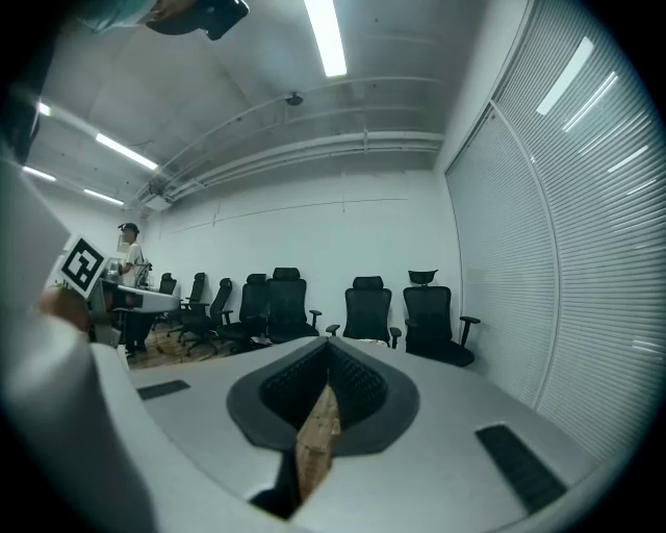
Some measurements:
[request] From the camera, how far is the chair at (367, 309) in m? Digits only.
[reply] 1.61
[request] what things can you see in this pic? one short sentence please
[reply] there are office chairs, a person in a cap, desks, ceiling lights, pipes, a white wall and a wall of blinds.
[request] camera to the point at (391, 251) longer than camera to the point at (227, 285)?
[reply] No
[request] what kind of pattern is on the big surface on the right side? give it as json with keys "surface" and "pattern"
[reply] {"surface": "blinds or slatted panels", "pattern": "thin horizontal stripes"}
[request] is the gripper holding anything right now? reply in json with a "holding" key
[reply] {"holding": null}
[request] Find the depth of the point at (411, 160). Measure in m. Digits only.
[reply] 1.93
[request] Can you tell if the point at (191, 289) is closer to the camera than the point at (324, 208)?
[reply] No
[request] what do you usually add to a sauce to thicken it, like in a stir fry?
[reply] a cornstarch slurry
